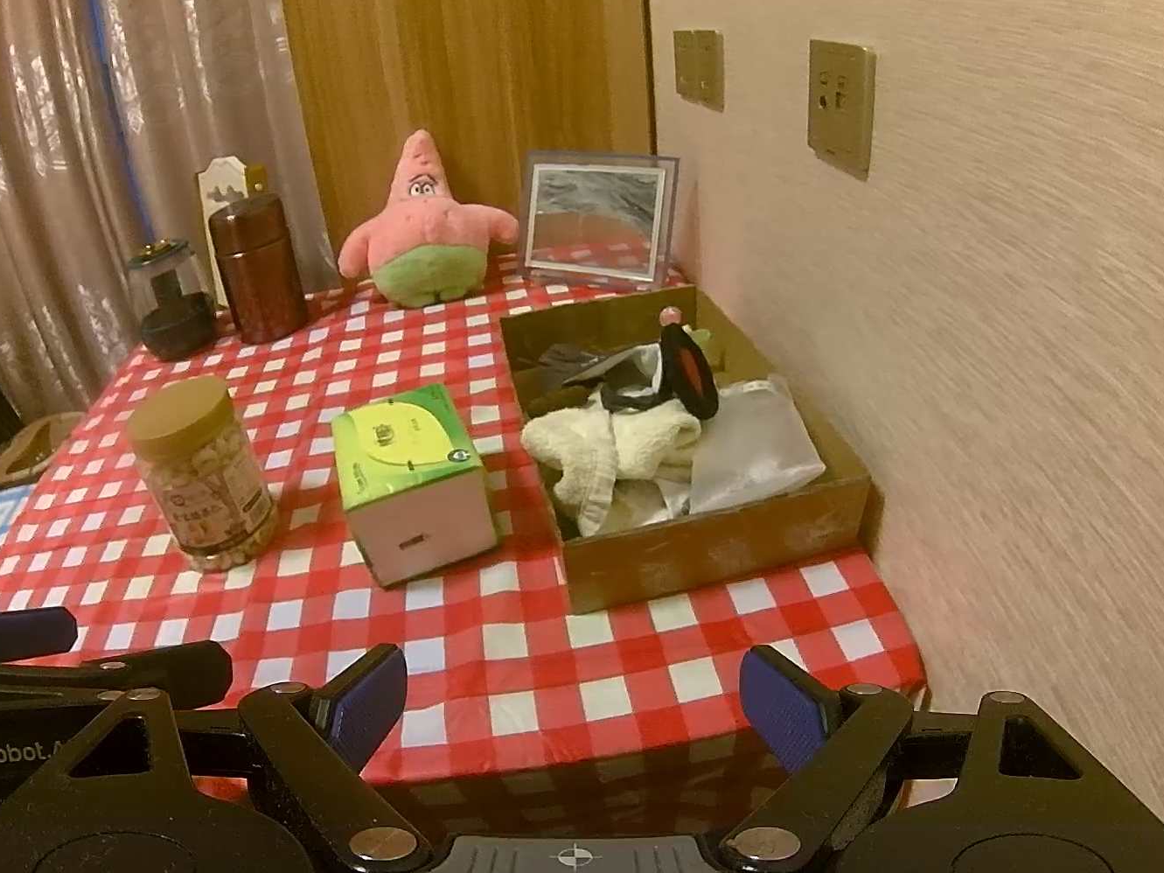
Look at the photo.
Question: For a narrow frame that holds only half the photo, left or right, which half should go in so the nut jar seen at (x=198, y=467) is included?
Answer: left

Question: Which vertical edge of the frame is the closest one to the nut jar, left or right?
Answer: left

